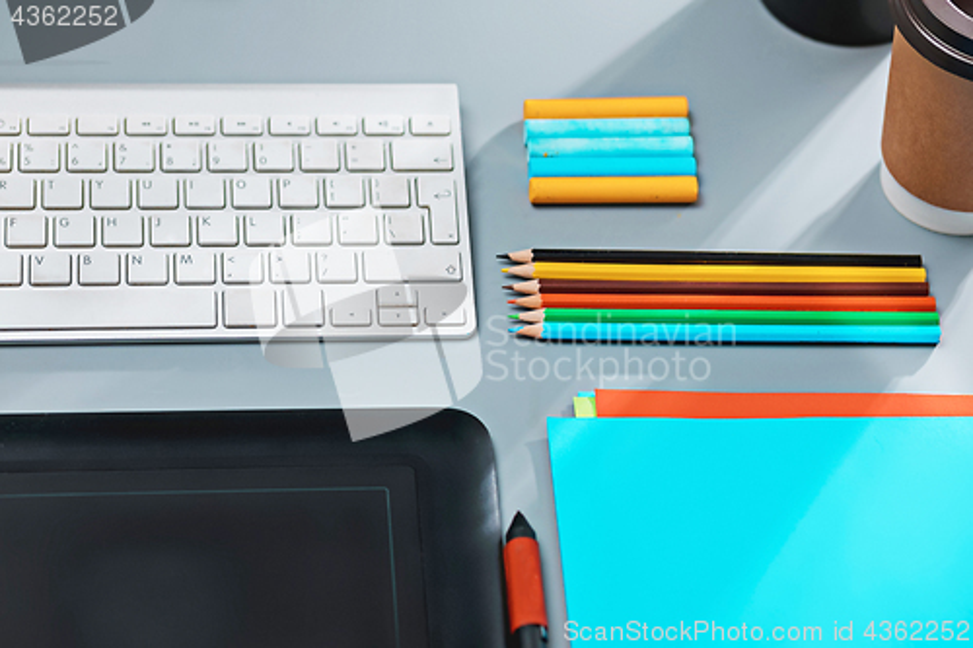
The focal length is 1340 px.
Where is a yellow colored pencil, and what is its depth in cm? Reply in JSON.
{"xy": [711, 271], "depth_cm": 55.3}
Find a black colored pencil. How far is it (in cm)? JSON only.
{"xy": [705, 257], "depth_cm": 55.7}
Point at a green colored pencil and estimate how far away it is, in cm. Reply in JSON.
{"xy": [732, 316], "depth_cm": 54.6}
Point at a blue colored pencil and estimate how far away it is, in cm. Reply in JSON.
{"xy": [728, 333], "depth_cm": 54.7}
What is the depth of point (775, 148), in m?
0.596
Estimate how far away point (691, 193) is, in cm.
57.0
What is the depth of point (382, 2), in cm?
62.0
